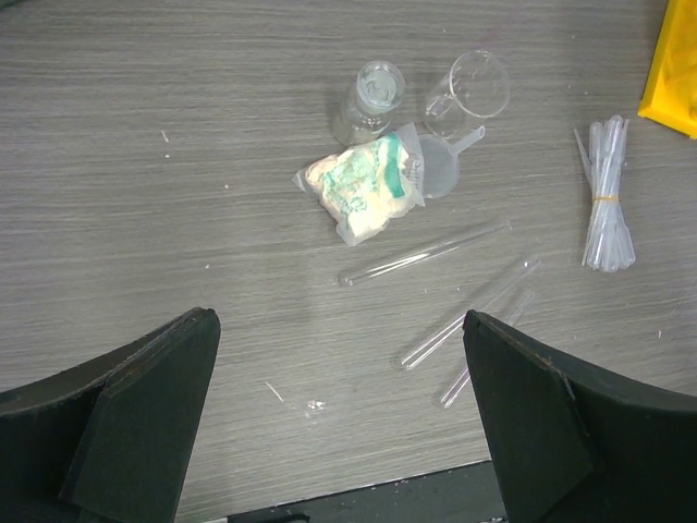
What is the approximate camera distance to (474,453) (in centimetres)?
41.8

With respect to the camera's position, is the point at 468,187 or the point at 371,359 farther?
the point at 468,187

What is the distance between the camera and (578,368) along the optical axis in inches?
3.57

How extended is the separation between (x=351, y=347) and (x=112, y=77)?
1.030ft

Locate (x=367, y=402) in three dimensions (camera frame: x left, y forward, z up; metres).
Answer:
(-0.017, 0.397, -0.129)

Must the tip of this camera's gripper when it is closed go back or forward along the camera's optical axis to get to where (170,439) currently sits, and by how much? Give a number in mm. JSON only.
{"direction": "back", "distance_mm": 43}

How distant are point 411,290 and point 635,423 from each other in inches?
13.74

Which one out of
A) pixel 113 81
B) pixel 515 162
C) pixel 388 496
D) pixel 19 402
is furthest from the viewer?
pixel 515 162

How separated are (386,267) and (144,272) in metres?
0.214

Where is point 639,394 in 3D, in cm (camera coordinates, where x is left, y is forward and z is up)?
(-5.0, 7.3, -2.3)

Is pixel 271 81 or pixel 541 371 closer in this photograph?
pixel 541 371

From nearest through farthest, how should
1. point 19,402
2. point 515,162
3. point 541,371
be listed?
point 19,402 → point 541,371 → point 515,162

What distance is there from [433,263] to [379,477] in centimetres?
20.8

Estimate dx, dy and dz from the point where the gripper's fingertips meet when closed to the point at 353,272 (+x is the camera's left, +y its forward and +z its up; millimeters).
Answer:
(-7, 251, 10)

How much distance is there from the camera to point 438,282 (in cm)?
41.8

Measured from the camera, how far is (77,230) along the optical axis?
35.1 centimetres

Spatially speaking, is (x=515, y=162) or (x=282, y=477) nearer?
(x=282, y=477)

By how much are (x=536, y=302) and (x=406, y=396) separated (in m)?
0.167

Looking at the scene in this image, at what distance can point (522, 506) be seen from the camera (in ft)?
0.333

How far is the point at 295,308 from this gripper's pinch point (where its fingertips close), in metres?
0.243

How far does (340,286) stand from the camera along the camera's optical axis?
397 mm

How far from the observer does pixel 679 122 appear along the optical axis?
1.549 ft

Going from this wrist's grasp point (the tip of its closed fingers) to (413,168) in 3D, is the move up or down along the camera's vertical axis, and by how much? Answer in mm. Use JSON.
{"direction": "up", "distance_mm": 105}

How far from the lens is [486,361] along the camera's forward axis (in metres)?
0.126

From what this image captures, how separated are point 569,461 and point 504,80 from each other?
0.366 meters

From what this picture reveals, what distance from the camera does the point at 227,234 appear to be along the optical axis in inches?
14.82

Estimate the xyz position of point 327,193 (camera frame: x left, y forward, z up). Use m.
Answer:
(0.020, 0.378, 0.062)
